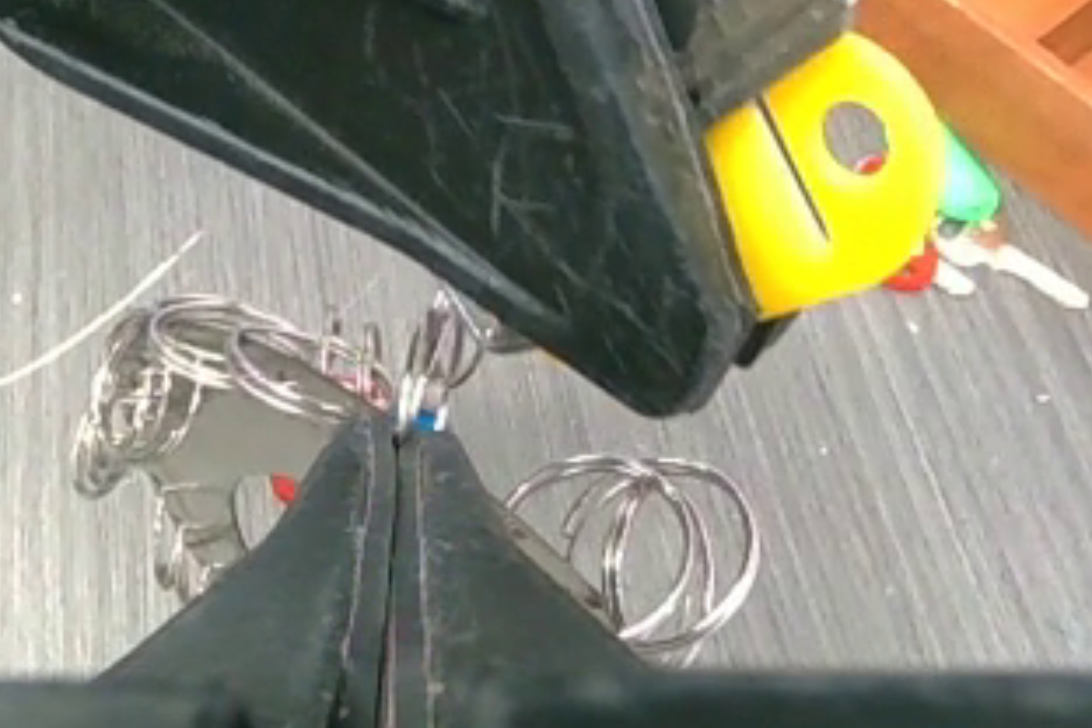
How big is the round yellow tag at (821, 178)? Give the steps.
True span ≈ 1.7 cm
Endpoints: (730, 220), (944, 123)
Span in the image = √((944 − 730)² + (220 − 123)²) = 235 px
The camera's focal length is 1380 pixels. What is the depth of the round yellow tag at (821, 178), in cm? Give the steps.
Depth = focal length × true span / span in the image = 1380 × 1.7 / 235 = 10.0 cm
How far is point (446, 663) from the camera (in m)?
0.08
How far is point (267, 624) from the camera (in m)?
0.09
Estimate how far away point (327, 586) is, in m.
0.10
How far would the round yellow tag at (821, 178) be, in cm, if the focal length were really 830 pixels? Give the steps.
Depth = focal length × true span / span in the image = 830 × 1.7 / 235 = 6.0 cm
